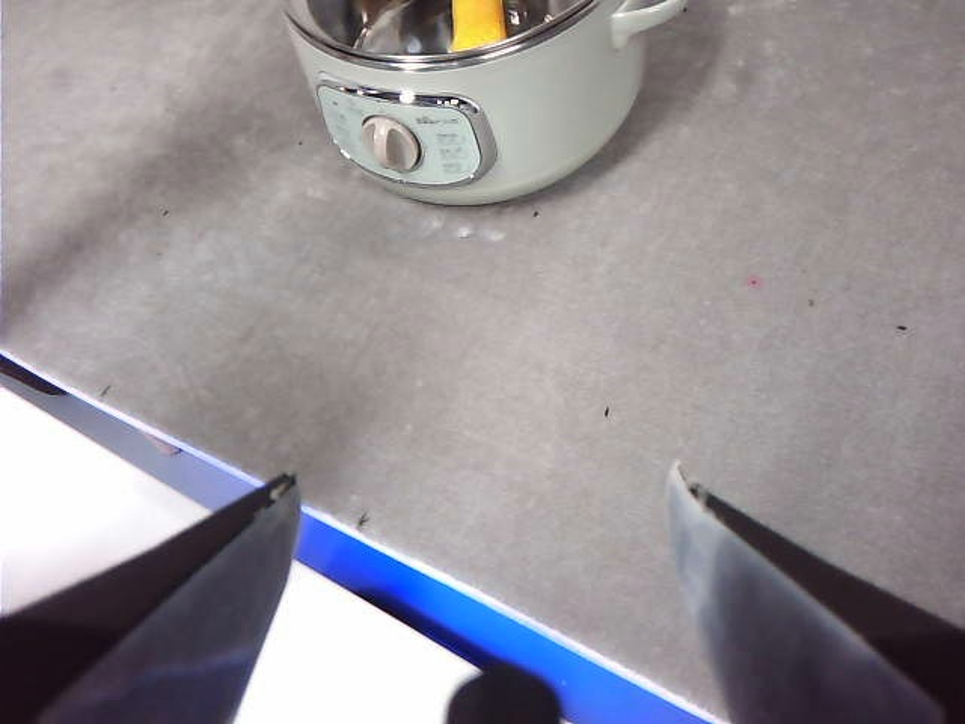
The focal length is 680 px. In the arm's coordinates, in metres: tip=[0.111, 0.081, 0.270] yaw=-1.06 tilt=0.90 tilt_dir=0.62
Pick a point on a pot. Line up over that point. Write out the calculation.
Pot: at (528, 134)
Where the gripper would land: (553, 655)
Error right in the picture ≈ -0.001 m
Error up in the picture ≈ 0.292 m
Picture right, in the arm's axes = (cos(yaw), sin(yaw)) = (cos(-1.06), sin(-1.06)) = (0.489, -0.872)
Picture up, in the arm's axes = (-sin(yaw), cos(yaw)) = (0.872, 0.489)
Move = error right * picture right + error up * picture up = -0.001 * (0.489, -0.872) + 0.292 * (0.872, 0.489) = (0.254, 0.144) m
Goal = tip + move = (0.111, 0.081) + (0.254, 0.144) = (0.365, 0.225) m
Length of the move = sqrt(0.254^2 + 0.144^2) = 0.292 m
Lined up to begin with (within 0.02 m)? 0.292 >= 0.02, so no
